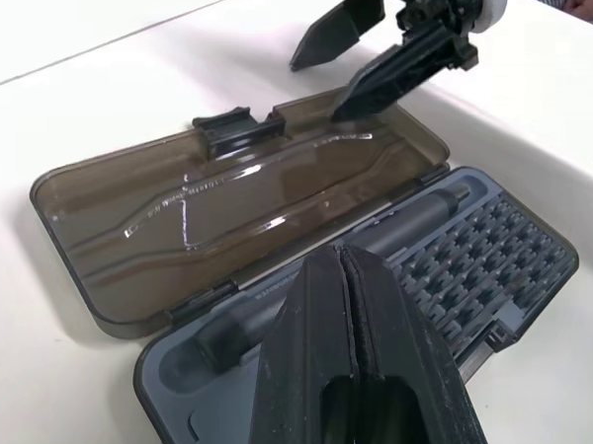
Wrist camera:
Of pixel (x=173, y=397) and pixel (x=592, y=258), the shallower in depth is pixel (x=173, y=397).
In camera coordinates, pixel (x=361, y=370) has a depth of 59 millimeters.
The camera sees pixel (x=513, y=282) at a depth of 176 millimeters.
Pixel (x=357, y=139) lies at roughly 234 millimeters from the camera.
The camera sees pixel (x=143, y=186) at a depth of 183 millimeters.
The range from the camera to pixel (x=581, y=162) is 284 millimeters.
